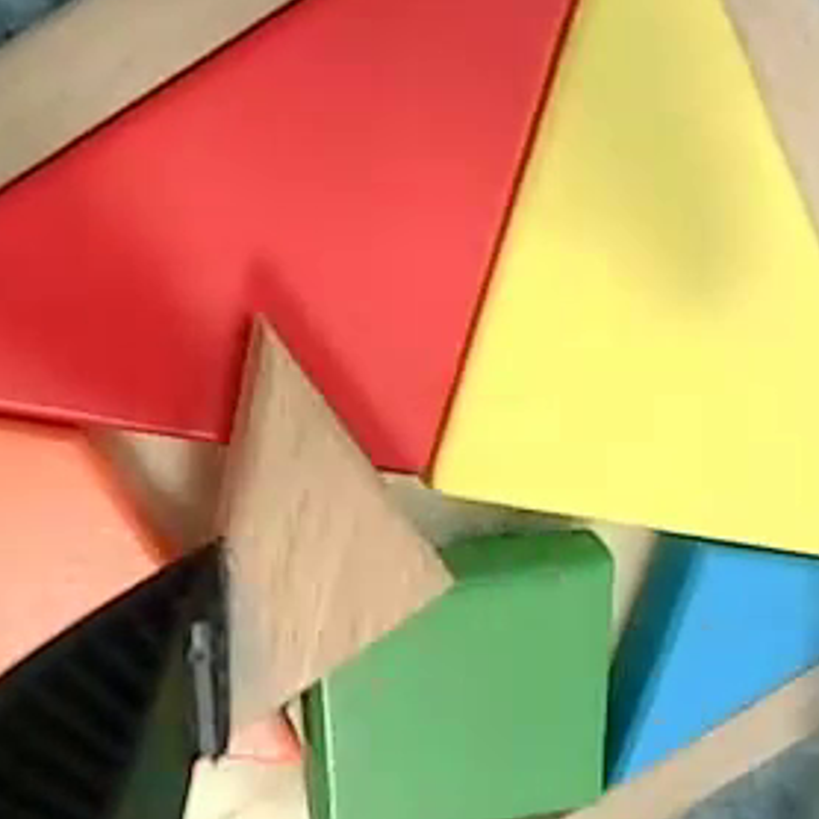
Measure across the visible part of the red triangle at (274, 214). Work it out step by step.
Physical size ~ 4.9 cm
Endpoints: (184, 75), (430, 456)
Size in the image = sqrt((430 - 184)**2 + (456 - 75)**2) = 454 px
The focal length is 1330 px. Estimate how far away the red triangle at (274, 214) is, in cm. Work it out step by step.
Depth = focal length * physical size / size in the image = 1330 * 4.9 / 454 = 14.4 cm
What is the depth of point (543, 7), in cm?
13.1
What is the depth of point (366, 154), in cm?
13.1
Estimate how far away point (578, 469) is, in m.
0.151
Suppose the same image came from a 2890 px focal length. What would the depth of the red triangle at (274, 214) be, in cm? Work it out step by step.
Depth = focal length * physical size / size in the image = 2890 * 4.9 / 454 = 31.2 cm
